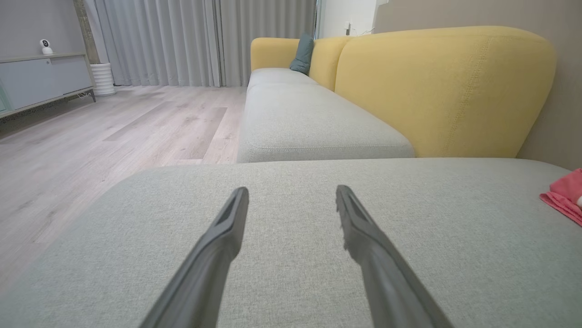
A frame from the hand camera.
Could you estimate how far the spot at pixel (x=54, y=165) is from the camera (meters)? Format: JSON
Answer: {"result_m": 1.16}
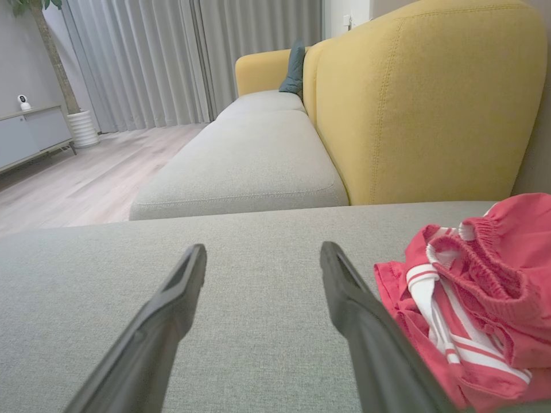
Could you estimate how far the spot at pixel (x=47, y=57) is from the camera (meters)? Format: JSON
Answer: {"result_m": 2.97}
